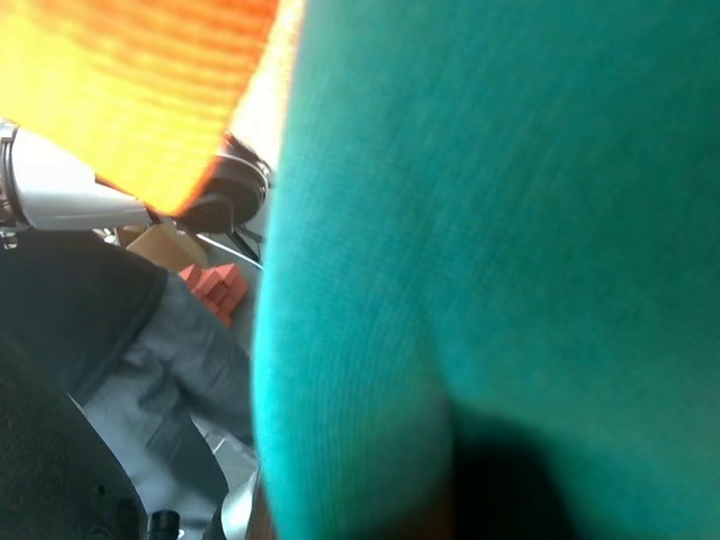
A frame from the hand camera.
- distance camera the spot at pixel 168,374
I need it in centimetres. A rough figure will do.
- Roughly 67 centimetres.
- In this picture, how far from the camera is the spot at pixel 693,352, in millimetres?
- It's about 50 millimetres away.
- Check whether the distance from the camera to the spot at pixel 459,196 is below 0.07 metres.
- yes
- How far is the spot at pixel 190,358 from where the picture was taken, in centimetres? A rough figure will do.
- The camera is 70 centimetres from the spot at pixel 190,358.
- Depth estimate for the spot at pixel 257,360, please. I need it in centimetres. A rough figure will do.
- Close to 6 centimetres.
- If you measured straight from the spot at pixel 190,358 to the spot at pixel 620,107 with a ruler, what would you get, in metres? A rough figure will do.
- ~0.73 metres
